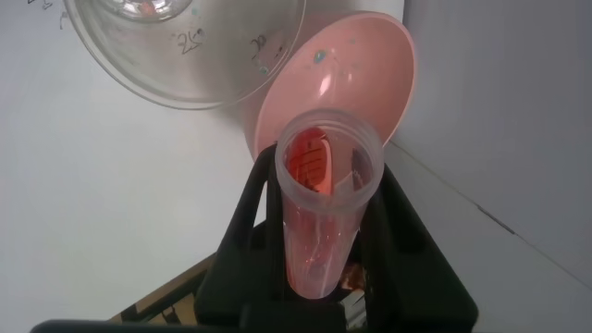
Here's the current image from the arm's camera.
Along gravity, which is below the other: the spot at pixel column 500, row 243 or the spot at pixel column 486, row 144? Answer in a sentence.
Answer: The spot at pixel column 486, row 144 is lower.
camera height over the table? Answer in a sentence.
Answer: The camera is at 21 centimeters.
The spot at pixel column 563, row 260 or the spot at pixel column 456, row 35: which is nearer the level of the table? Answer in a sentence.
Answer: The spot at pixel column 456, row 35 is lower.
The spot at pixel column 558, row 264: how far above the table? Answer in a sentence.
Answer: It's 23 centimeters up.
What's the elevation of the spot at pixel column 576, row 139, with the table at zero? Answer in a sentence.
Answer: Its height is 18 centimeters.
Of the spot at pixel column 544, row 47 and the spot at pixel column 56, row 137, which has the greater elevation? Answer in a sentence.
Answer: It's the spot at pixel column 544, row 47.
